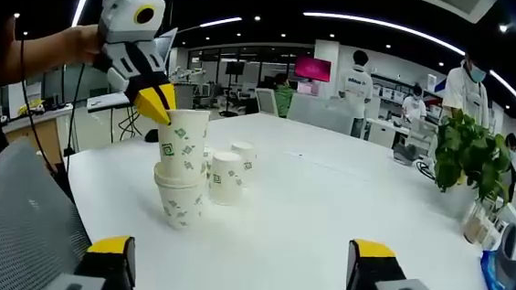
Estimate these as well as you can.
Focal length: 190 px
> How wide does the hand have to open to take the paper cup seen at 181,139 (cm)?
Roughly 5.6 cm
